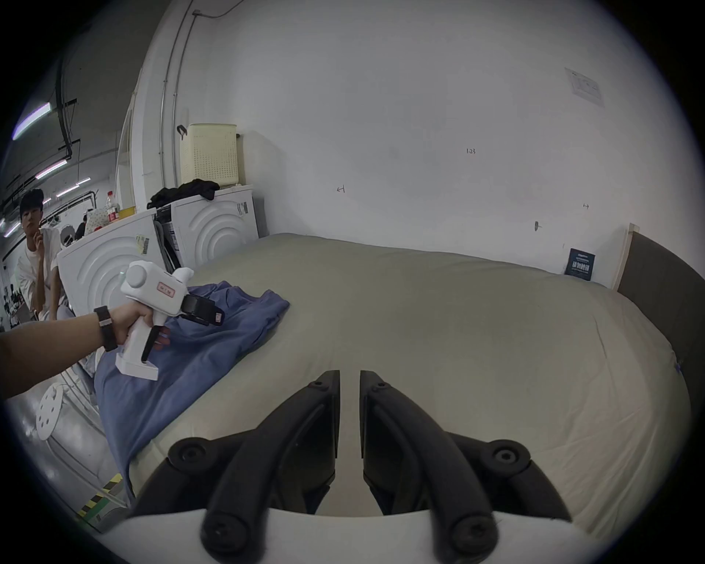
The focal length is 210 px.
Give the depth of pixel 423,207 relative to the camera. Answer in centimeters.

89.1 cm

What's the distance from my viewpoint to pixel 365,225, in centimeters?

106.2 cm

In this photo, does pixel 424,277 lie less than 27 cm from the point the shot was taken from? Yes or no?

No

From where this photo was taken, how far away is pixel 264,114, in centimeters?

100.9 cm

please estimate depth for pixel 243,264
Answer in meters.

0.791 m

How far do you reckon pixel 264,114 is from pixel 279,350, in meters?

1.466 m

